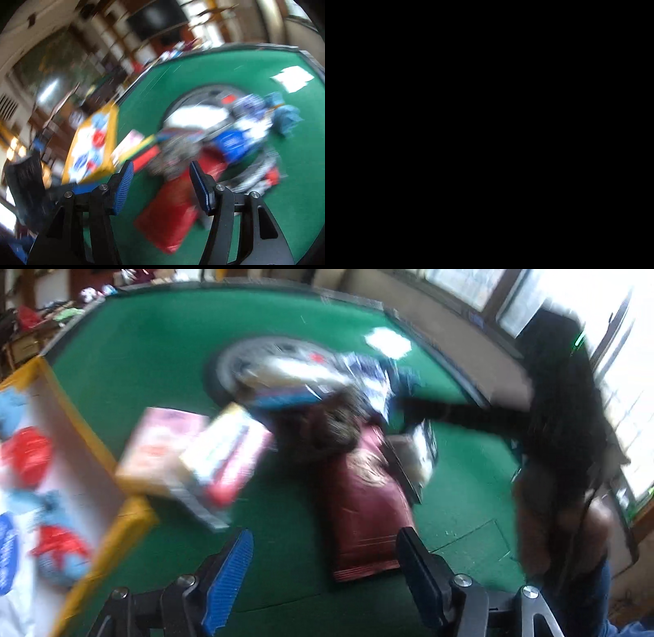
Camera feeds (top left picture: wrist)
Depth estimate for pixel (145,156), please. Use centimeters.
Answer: 22.6 cm
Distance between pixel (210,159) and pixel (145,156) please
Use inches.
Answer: 4.6 in
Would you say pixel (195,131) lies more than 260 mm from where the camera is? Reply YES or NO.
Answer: NO
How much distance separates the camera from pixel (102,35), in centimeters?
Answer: 212.3 cm
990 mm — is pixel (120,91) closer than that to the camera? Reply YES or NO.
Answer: NO
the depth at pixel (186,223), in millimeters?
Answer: 116 mm
